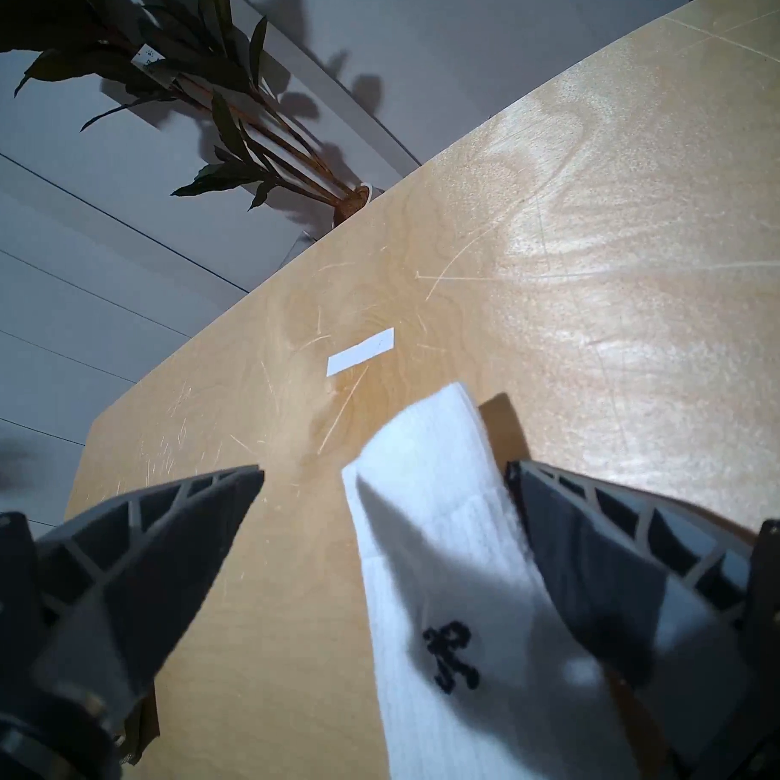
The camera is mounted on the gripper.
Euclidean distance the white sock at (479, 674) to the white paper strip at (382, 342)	12.7 centimeters
